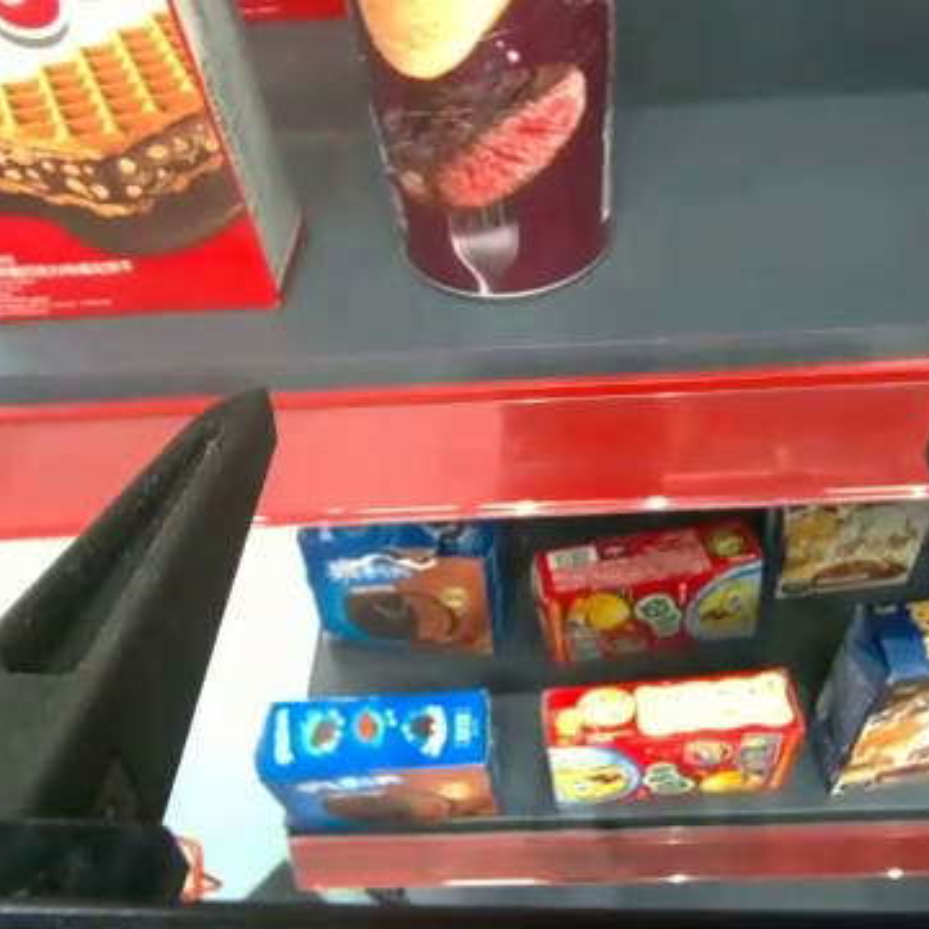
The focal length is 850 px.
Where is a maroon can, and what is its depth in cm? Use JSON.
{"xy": [491, 68], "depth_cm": 19.3}
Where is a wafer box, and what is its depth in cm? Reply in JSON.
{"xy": [65, 143], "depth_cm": 20.5}
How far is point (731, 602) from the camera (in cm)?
53.6
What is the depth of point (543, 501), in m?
0.24
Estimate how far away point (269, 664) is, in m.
0.57
